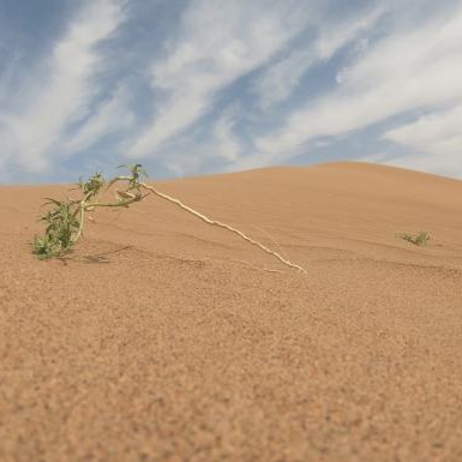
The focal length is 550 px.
How far is the bare stem from where the picture was taken? roughly 22.3 inches
Distance of the small green sprout @ x=94, y=197 from the lens? roughly 23.6 inches
How much distance lies between the bare stem @ x=220, y=225 and the small green sprout @ x=94, y=197, point to point? roughly 5.6 inches
